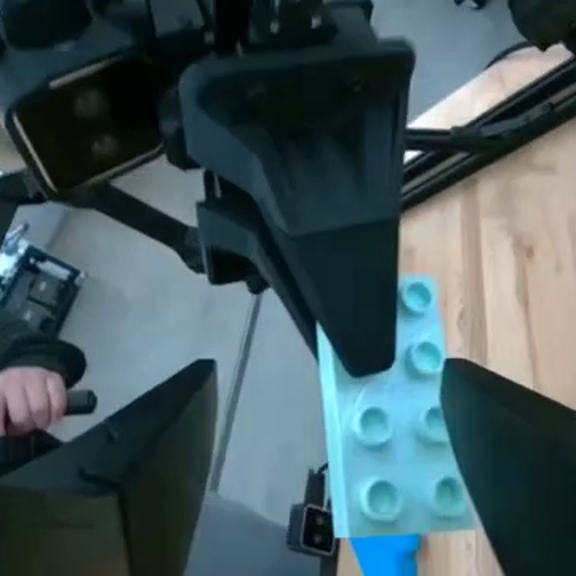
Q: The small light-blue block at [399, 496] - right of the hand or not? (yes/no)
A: Yes.
